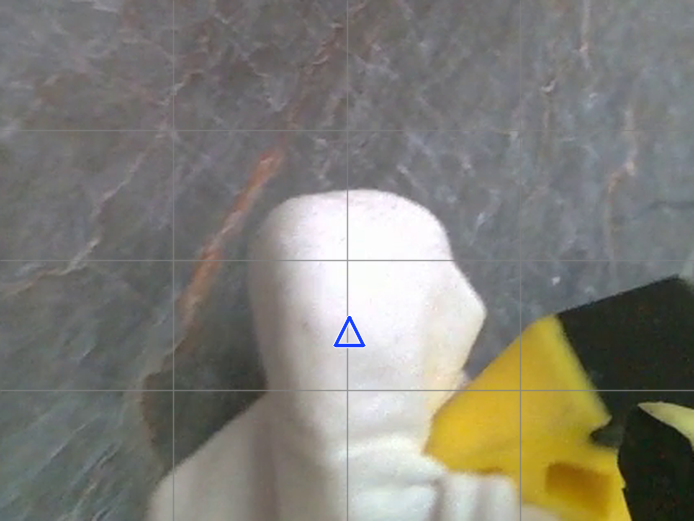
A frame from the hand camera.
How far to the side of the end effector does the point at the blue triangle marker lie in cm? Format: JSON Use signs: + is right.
{"right_cm": 0.9}
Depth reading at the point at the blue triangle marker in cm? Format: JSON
{"result_cm": 11.8}
